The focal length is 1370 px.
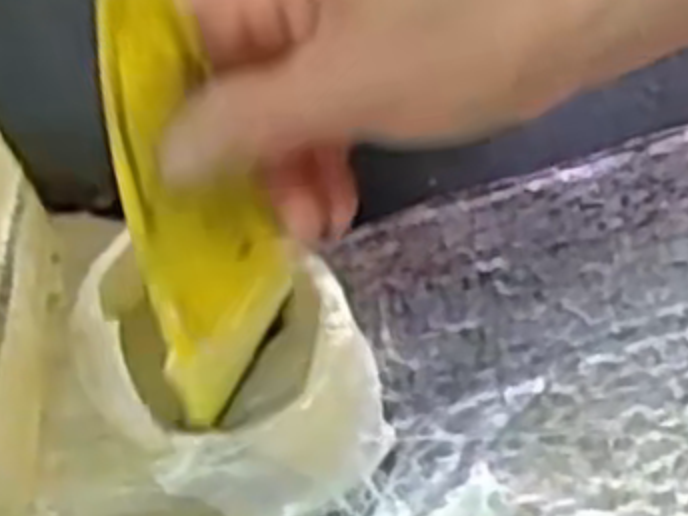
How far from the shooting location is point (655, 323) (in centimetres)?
40.9

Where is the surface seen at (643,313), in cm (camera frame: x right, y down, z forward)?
(9.1, 1.7, 41.2)

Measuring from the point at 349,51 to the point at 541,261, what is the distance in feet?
0.442

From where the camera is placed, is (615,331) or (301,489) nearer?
(301,489)

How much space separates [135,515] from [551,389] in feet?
0.412

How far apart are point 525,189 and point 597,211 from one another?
0.97 inches

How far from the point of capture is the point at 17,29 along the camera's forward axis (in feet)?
1.373

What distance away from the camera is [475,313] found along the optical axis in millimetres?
420

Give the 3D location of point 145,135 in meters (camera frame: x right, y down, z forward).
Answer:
(-0.045, -0.028, 0.324)

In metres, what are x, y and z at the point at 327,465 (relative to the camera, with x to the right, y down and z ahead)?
(-0.005, 0.055, 0.363)

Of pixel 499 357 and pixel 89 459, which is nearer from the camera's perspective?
pixel 89 459

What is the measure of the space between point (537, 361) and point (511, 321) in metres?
0.016

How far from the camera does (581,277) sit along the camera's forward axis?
42.2cm

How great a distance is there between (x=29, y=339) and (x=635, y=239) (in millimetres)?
186

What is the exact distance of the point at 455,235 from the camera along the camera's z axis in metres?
0.436

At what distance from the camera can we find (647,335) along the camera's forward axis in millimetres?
407

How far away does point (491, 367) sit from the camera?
0.409m

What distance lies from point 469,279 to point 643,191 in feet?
0.213

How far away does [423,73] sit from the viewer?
1.045 feet

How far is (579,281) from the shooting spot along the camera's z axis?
42.1cm
